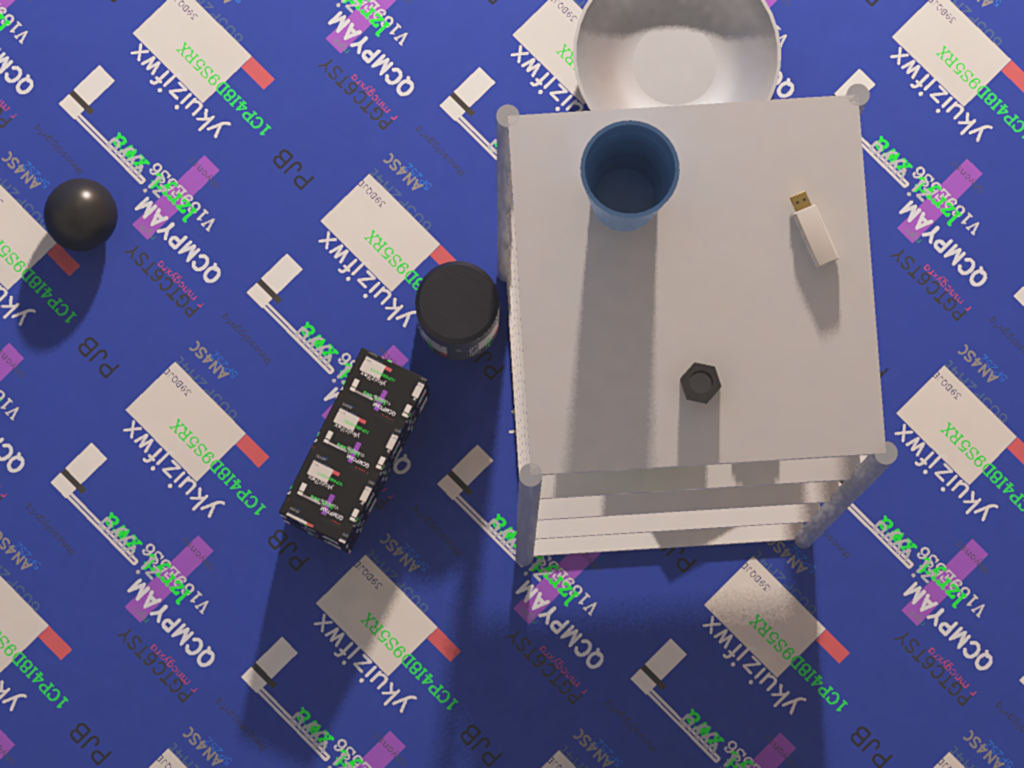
Compute the depth of the bowl near x=675, y=52 in camera coordinates.
Answer:
3.18 m.
Guess how far the nut near x=709, y=373 is from the lens.
Answer:
2.45 m.
Now find how far the nut near x=709, y=373 is from the ball near x=80, y=214.
Answer:
0.84 m.
How far do you reckon the cup near x=629, y=173 is from the bowl near x=675, y=52?
Answer:
0.72 m.
